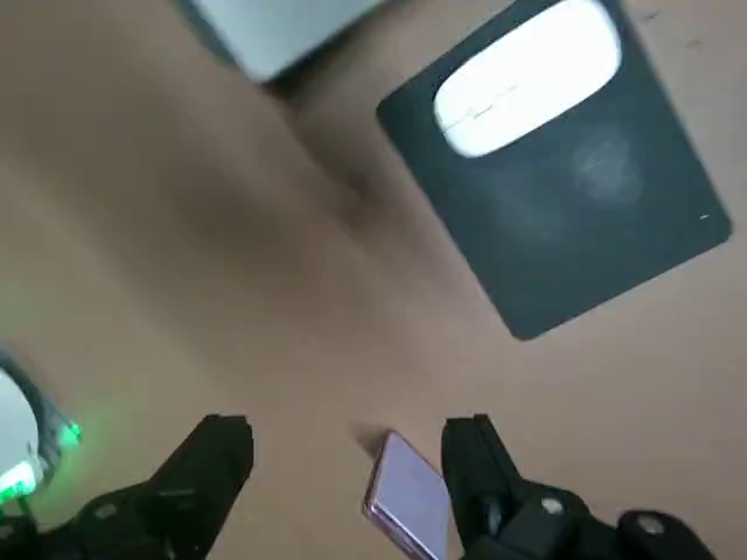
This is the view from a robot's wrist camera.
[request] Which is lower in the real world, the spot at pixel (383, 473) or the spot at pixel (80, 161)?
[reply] The spot at pixel (80, 161)
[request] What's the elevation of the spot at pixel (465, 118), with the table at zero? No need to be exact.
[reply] 22 mm
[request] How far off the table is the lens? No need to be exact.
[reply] 334 mm
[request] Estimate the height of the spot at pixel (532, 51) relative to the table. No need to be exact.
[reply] 24 mm
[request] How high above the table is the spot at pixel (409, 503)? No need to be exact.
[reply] 56 mm
